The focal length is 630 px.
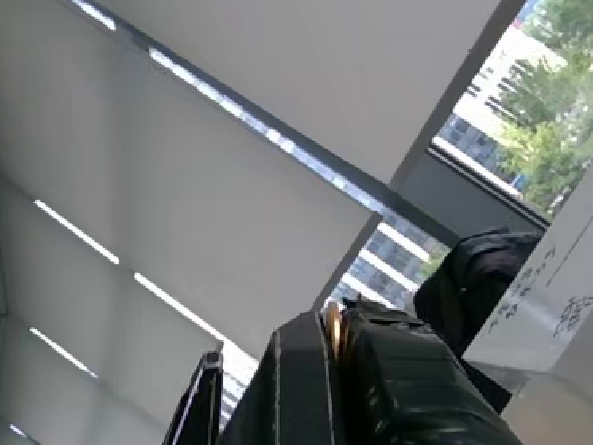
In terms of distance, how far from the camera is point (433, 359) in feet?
0.23

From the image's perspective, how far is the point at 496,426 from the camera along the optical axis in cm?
6.3

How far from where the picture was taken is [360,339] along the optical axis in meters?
0.07

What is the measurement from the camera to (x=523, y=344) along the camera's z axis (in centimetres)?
24.7

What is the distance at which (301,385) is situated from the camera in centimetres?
6.7

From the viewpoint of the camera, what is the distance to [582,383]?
20.6 cm

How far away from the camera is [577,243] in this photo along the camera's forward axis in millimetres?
269

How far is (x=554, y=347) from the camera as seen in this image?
0.711ft
